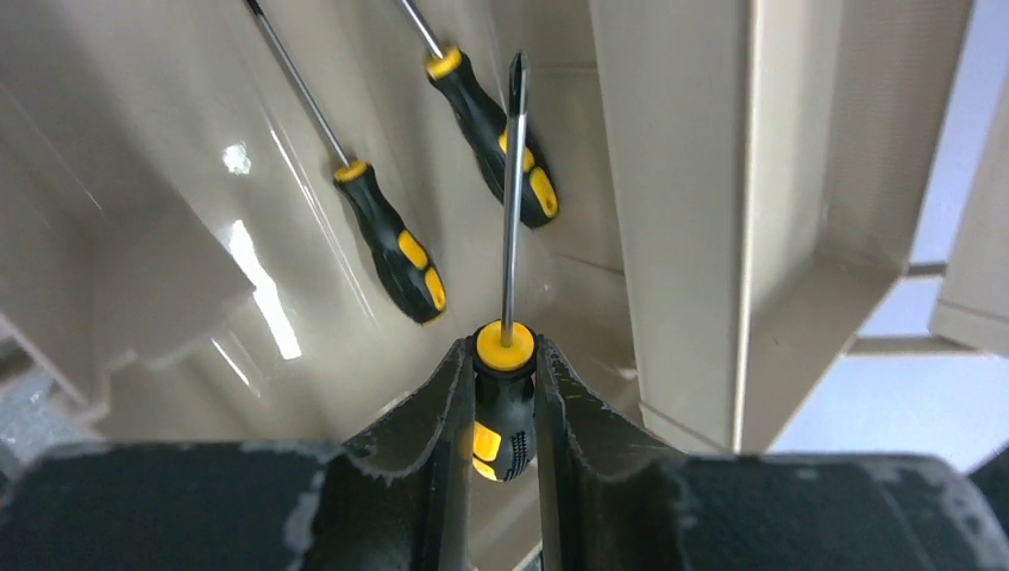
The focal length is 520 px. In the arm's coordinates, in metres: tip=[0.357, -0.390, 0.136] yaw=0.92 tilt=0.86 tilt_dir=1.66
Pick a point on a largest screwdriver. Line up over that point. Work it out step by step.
Largest screwdriver: pixel (405, 267)
Going straight down, the gripper lands at: (337, 260)
Gap right in the image ≈ 0.024 m
Gap up in the image ≈ -0.003 m
Image right, in the arm's axes = (cos(yaw), sin(yaw)) = (cos(0.92), sin(0.92)) = (0.606, 0.796)
Image up, in the arm's axes = (-sin(yaw), cos(yaw)) = (-0.796, 0.606)
Move = gap right × image right + gap up × image up = 0.024 × (0.606, 0.796) + (-0.003) × (-0.796, 0.606) = (0.017, 0.017) m
Goal = tip + move = (0.357, -0.390) + (0.017, 0.017) = (0.374, -0.373) m
Distance to move = √(0.017² + 0.017²) = 0.024 m
Lined up before moving (within 0.02 m)? 0.024 ≥ 0.02, so no
